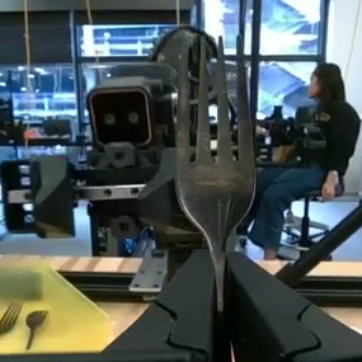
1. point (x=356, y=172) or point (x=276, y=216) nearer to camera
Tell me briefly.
I'd say point (x=276, y=216).
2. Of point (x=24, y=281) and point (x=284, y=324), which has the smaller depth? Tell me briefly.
Point (x=284, y=324) is closer.
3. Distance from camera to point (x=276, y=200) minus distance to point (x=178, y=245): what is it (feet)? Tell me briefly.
Point (x=276, y=200) sits 5.8 ft further back.
